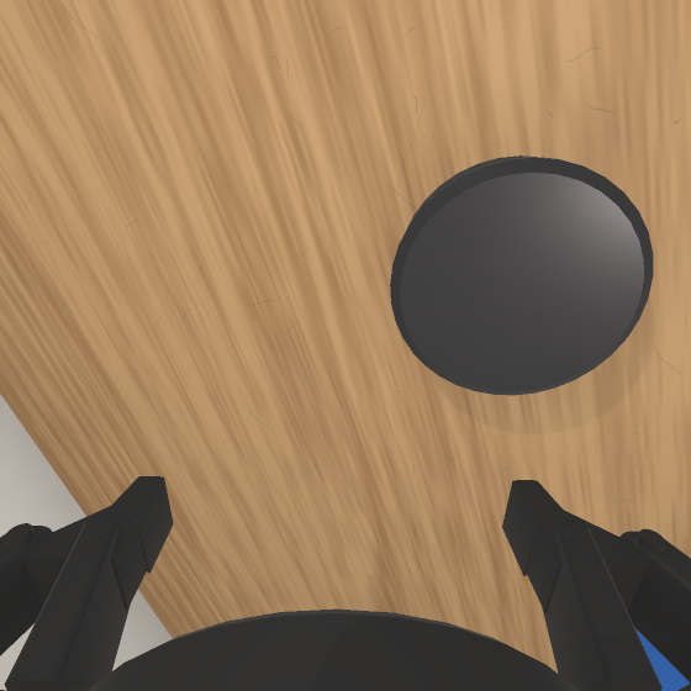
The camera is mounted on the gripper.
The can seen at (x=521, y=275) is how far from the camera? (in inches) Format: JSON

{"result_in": 5.4}

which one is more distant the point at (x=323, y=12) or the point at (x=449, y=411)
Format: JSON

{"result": "point at (x=449, y=411)"}

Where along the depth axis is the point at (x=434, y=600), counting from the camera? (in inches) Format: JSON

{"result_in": 10.5}

